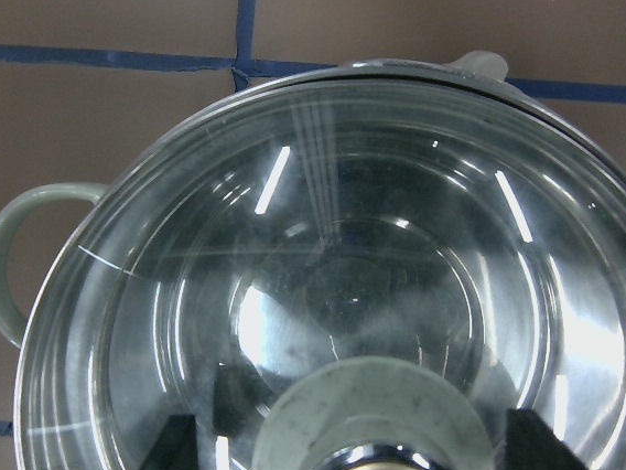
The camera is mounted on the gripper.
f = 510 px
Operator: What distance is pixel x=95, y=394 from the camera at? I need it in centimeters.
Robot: 19.7cm.
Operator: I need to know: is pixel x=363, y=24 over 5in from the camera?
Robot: Yep.
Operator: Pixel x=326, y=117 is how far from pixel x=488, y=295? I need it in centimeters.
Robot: 12.4cm.
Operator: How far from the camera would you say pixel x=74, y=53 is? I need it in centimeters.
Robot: 30.4cm.
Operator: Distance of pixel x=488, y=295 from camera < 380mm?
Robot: Yep.
